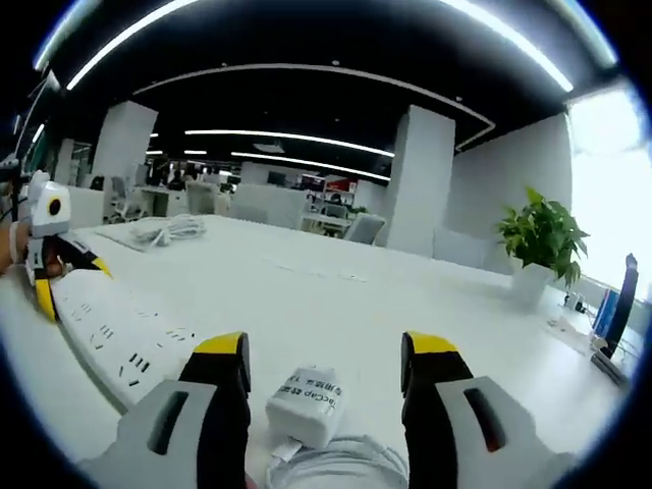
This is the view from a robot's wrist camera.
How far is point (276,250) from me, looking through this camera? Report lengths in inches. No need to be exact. 22 inches
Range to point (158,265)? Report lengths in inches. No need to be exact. 11 inches
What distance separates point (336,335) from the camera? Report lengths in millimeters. 229 millimeters
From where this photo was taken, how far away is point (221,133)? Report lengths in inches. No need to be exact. 169 inches
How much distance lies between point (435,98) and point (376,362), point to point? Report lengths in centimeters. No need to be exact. 311 centimeters
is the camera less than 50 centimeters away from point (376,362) yes
